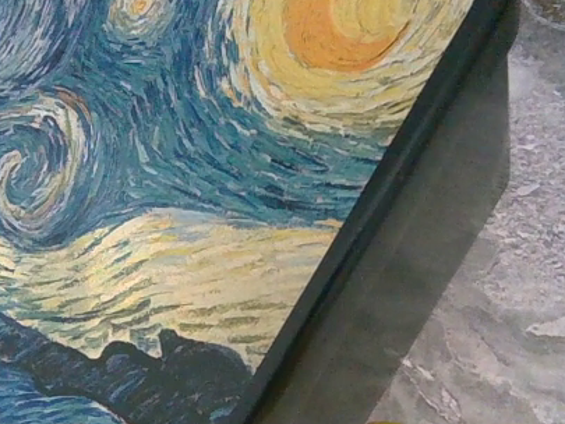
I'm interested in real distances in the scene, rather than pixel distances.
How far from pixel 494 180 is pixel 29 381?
132 mm

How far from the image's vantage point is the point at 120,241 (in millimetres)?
100

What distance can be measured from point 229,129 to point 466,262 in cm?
9.1

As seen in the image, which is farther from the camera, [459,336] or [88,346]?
[459,336]

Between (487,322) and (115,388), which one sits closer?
(115,388)

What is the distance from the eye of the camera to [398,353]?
155mm

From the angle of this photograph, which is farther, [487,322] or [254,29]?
[487,322]

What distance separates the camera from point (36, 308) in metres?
0.100

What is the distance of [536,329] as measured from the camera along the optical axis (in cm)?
14.8

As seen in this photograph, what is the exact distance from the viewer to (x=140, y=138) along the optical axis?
0.107m

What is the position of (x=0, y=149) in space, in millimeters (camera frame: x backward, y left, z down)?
(-120, 65, -14)

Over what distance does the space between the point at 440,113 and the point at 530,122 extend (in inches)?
3.59

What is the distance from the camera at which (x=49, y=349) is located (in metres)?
0.096

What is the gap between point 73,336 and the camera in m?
0.095

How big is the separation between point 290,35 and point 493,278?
0.305 feet

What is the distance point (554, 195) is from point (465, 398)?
6.0 cm

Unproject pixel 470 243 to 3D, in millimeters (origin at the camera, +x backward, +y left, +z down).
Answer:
(-161, -53, 9)

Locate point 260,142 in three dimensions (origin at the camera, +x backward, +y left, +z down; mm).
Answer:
(-98, 4, -12)

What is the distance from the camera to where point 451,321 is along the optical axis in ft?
0.513

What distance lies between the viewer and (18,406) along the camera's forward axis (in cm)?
9.5
